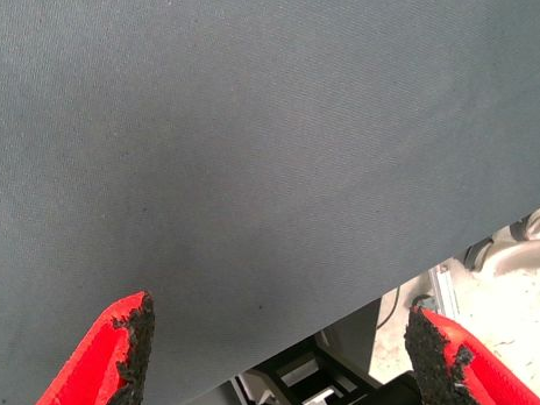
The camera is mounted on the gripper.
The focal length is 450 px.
* **distance from camera to the spot at pixel (x=210, y=33):** 17 cm.
* **distance from camera to the spot at pixel (x=395, y=58):** 20 cm.
* **distance from camera to the spot at pixel (x=197, y=169):** 18 cm.
* **distance from camera to the spot at pixel (x=115, y=0):** 16 cm.
* **distance from camera to the spot at pixel (x=241, y=192):** 19 cm.
* **distance from camera to the spot at pixel (x=521, y=140):** 24 cm.
* **the spot at pixel (x=521, y=140) to the spot at pixel (x=398, y=104) straight line:** 8 cm.
